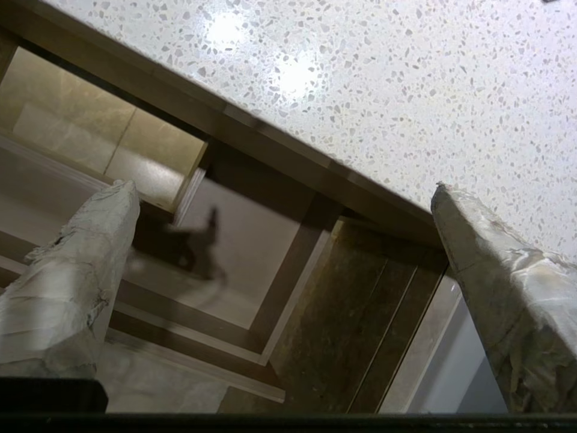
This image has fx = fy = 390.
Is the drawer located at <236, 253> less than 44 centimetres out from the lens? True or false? False.
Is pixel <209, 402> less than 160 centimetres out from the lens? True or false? True.
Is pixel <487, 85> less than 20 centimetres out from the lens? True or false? False.
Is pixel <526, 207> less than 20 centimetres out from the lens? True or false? False.
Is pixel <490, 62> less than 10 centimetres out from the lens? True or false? False.
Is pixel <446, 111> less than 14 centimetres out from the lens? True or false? False.
